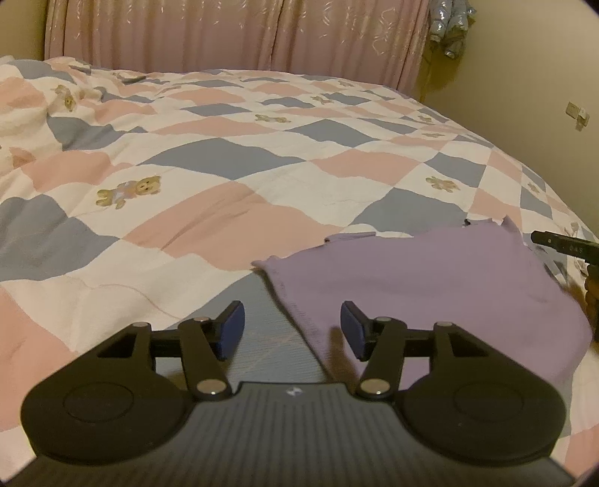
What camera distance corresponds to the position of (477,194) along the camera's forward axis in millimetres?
460

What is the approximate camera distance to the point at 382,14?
142.8 cm

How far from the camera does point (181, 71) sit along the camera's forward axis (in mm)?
1359

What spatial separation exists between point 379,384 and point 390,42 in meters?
2.281

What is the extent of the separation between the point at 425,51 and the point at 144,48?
6.646ft

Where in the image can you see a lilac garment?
[442,284]

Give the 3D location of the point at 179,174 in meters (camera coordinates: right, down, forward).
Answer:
(-0.136, -0.078, 0.305)

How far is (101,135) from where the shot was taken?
1.246 feet

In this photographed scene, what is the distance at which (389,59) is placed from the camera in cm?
171.4

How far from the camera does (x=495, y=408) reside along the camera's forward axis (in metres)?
0.043

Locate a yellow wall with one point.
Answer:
(524,93)

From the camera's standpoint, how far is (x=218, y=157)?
0.359 meters

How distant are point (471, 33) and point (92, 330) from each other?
271.0cm

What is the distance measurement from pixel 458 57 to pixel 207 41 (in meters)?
1.957

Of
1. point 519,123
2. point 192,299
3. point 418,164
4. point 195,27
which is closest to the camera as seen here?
point 192,299

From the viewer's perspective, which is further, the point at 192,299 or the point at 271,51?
the point at 271,51

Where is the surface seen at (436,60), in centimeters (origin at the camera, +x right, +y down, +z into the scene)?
(117.4, -147.6, 172.0)

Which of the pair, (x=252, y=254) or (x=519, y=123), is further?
(x=519, y=123)

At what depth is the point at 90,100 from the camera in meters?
0.443
